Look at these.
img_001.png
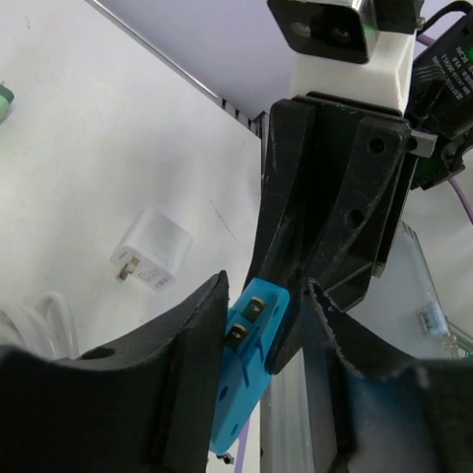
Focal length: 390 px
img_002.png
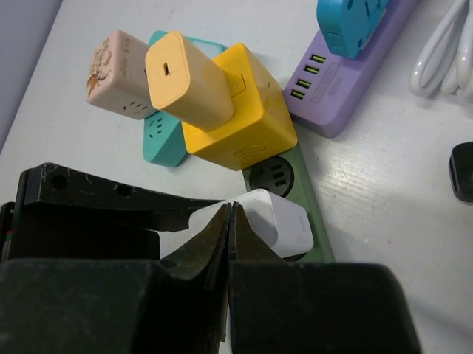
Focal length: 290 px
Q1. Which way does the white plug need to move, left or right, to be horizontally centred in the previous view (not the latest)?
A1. Right

